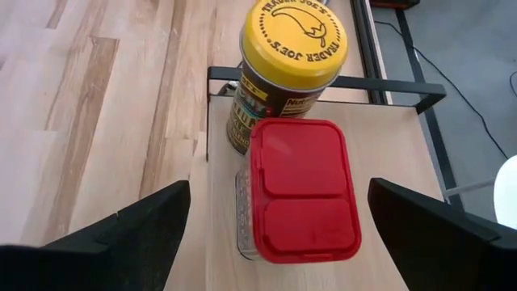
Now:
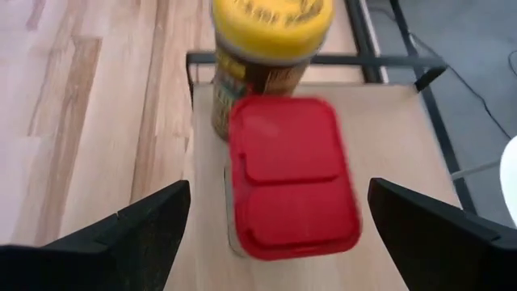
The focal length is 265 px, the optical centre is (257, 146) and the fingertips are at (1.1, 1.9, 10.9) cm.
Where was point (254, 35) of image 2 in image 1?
[279, 68]
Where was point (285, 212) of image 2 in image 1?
[297, 222]
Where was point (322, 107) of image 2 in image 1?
[332, 131]
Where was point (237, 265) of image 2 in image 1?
[243, 266]
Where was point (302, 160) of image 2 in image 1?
[313, 178]
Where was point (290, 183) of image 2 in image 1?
[302, 197]
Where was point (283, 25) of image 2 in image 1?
[305, 61]
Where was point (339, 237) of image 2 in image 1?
[343, 246]
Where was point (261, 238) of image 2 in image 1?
[275, 244]
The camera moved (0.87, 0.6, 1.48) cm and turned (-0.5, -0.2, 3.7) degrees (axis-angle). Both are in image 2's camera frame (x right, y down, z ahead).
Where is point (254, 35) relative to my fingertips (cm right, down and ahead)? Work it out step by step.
In image 1: (279, 68)
Lens distortion: small
Corrected for the turn = (279, 68) rotated by (0.5, 0.2, -3.7) degrees = (275, 64)
Parallax in y = 64 - 35 = 29 px
Pixels from centre = 64 - 146 = -82 px
Depth = (focal length · move down - pixels from centre · move ahead) / parallax = (265 · 0.6 - (-82) · 1.48) / 29 = (159 - (-121.36)) / 29 = 280.36 / 29 = 9.7 cm
Right of the camera = (x - centre x) · depth / focal length = (254 - 257) · 9.7 / 265 = -0.1 cm
Down from the camera = (y - centre y) · depth / focal length = (35 - 146) · 9.7 / 265 = -4.1 cm
Offset = (right, down, depth) - fingertips = (-0.1, -4.1, 9.7) - (1.1, 1.9, 10.9) = (-1.2, -6.0, -1.2) cm
Would closing now pinch that exact spot? no
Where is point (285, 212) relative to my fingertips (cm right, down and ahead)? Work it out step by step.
In image 1: (297, 222)
Lens distortion: small
Corrected for the turn = (297, 222) rotated by (0.5, 0.2, -3.7) degrees = (303, 217)
Parallax in x = 303 - 285 = 18 px
Pixels from centre = 303 - 257 = 46 px
Depth = (focal length · move right - pixels from centre · move ahead) / parallax = (265 · 0.87 - 46 · 1.48) / 18 = (230.55 - 68.08) / 18 = 162.47 / 18 = 9.0 cm
Right of the camera = (x - centre x) · depth / focal length = (285 - 257) · 9.0 / 265 = 1.0 cm
Down from the camera = (y - centre y) · depth / focal length = (212 - 146) · 9.0 / 265 = 2.2 cm
Offset = (right, down, depth) - fingertips = (1.0, 2.2, 9.0) - (1.1, 1.9, 10.9) = (-0.1, 0.3, -1.9) cm
Would closing now pinch that exact spot? yes
